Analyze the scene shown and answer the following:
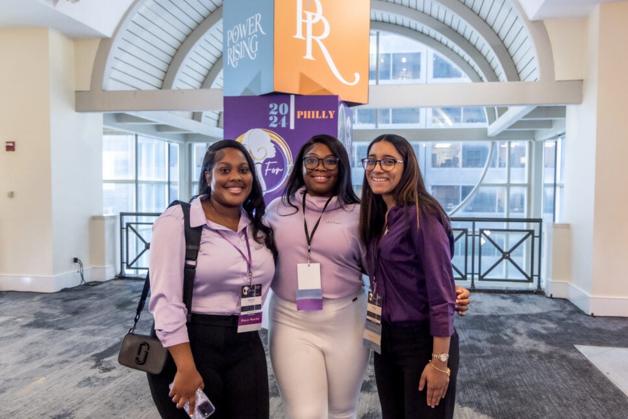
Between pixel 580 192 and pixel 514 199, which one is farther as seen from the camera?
pixel 514 199

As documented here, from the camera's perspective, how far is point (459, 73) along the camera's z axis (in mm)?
10326

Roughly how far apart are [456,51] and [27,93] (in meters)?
6.72

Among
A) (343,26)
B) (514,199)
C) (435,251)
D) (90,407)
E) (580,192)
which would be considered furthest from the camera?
(514,199)

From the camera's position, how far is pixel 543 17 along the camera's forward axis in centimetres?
483

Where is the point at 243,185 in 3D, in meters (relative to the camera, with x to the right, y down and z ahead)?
(-0.25, -0.09, 1.54)

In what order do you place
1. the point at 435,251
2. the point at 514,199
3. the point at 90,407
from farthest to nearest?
1. the point at 514,199
2. the point at 90,407
3. the point at 435,251

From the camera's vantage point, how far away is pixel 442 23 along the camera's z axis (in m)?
7.12

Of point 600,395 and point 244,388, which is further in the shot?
point 600,395

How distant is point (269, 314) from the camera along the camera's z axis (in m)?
1.72

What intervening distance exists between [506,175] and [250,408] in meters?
9.35

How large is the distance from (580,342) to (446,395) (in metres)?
2.97

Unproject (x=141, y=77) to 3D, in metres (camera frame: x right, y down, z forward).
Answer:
(-2.64, -2.02, 6.60)

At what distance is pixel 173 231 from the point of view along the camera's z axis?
138 cm

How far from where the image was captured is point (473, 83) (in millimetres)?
4901

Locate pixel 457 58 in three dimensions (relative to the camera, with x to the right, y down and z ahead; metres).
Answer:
(2.60, -2.74, 7.79)

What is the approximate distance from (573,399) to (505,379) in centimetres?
41

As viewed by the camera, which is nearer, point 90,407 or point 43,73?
point 90,407

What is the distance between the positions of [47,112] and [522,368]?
5609 millimetres

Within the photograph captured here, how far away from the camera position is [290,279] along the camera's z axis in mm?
1615

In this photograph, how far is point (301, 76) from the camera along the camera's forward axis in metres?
3.23

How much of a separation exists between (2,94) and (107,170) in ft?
18.2

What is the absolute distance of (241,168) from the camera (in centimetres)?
154
